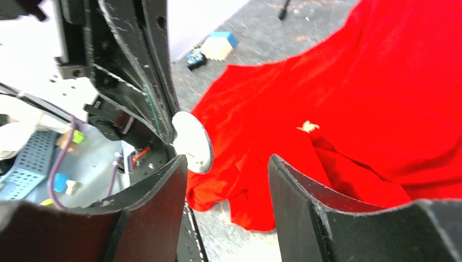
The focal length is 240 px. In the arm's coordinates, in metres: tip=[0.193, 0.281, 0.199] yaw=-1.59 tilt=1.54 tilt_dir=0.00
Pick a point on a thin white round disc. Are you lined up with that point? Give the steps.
Thin white round disc: pixel (191, 144)
Where the gripper would land if lowered vertically: (227, 158)
Gap right in the image ≈ -0.018 m
Gap up in the image ≈ 0.009 m
Image right, in the arm's axes = (cos(yaw), sin(yaw)) = (cos(-1.59), sin(-1.59)) = (-0.019, -1.000)
Image up, in the arm's axes = (-sin(yaw), cos(yaw)) = (1.000, -0.019)
Move = gap right · image right + gap up · image up = -0.018 · (-0.019, -1.000) + 0.009 · (1.000, -0.019) = (0.009, 0.018) m
New position = tip + move = (0.193, 0.281) + (0.009, 0.018) = (0.202, 0.299) m
Length of the move = √(0.009² + 0.018²) = 0.02012 m
Lined up (within 0.02 m)? 0.02012 ≥ 0.02, so no
